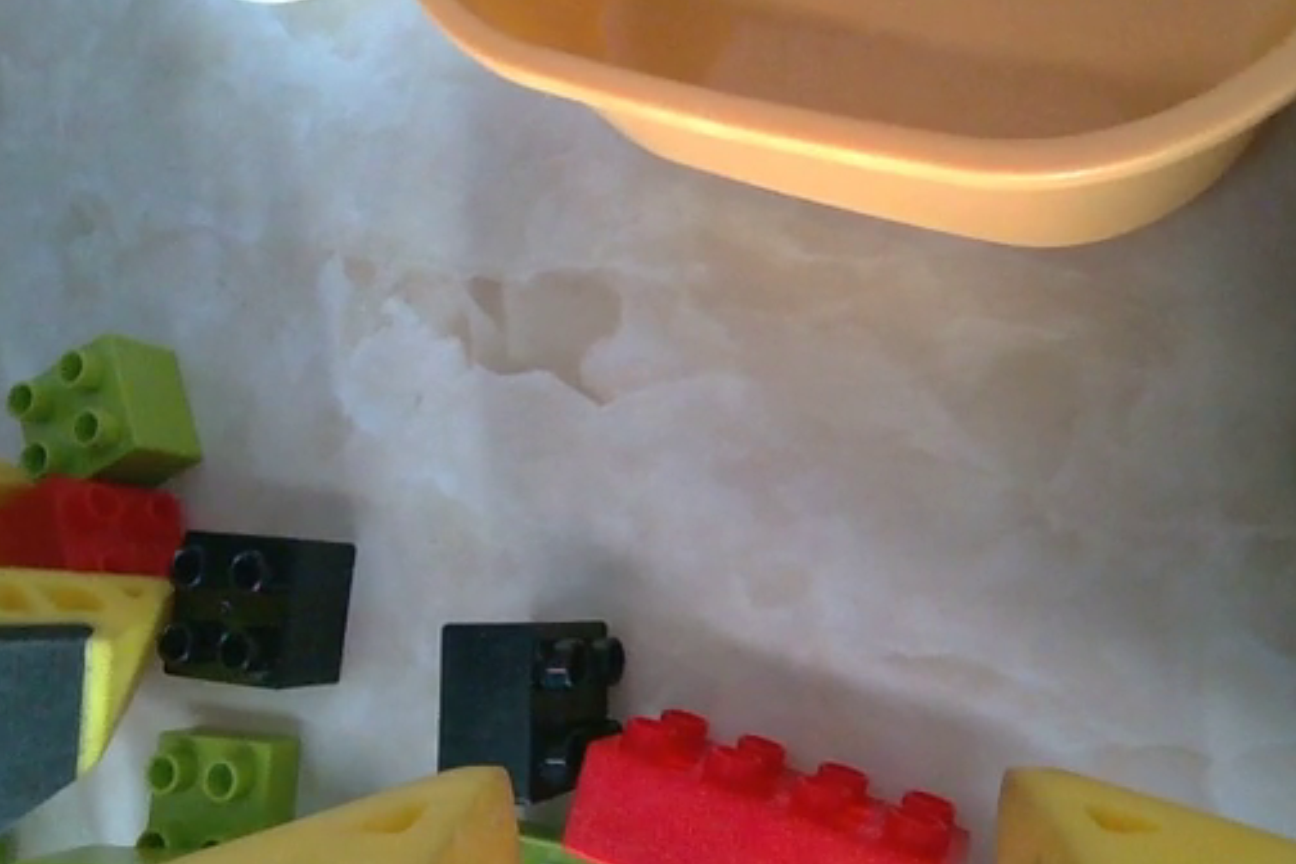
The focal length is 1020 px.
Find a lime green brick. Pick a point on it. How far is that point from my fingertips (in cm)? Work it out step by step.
Where the fingertips would meet: at (758, 820), depth ≈ 9.3 cm
Lime green brick: at (109, 412), depth ≈ 23.4 cm
Ahead = object depth - fingertip depth = 23.4 - 9.3 = 14.1 cm
Right of the fingertips ≈ -15.1 cm
Down from the fingertips ≈ -4.1 cm
Total distance = √(ahead² + right² + down²) = √(14.1² + (-15.1)² + (-4.1)²) = 21.1 cm
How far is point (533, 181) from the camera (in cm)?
23.3
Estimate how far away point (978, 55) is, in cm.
20.1
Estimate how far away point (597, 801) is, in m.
0.171
